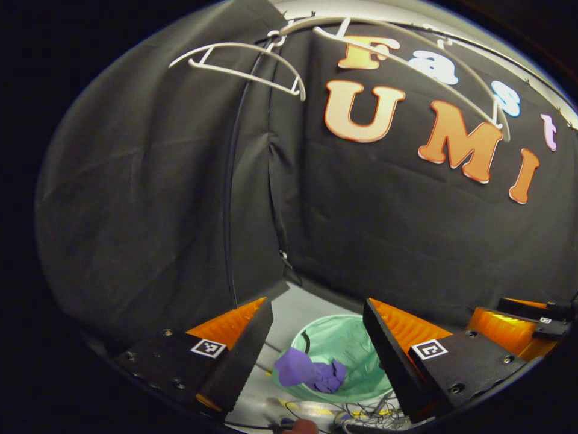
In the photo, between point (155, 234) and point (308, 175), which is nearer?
point (155, 234)

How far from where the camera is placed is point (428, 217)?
617 mm

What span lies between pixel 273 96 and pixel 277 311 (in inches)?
45.39

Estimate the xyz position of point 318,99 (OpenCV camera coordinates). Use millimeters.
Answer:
(105, -595, 707)

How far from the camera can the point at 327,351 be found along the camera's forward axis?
503 mm

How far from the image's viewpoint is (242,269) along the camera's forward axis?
847 mm

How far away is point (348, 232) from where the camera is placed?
84.4 centimetres

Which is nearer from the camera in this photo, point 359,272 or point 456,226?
point 456,226

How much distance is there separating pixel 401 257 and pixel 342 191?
0.428 meters

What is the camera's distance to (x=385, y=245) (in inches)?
30.02

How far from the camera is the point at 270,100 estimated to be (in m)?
0.765

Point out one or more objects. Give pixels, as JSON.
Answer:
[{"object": "purple garment", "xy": [311, 372]}, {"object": "pale green laundry hamper", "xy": [351, 340]}]

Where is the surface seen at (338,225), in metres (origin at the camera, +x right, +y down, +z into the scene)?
(0.227, 0.042, 0.861)

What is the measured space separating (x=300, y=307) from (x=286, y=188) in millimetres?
673

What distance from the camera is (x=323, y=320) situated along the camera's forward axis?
0.463m

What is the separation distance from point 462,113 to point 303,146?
28.48 inches

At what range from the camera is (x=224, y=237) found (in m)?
0.448

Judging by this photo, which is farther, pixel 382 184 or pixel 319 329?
pixel 382 184
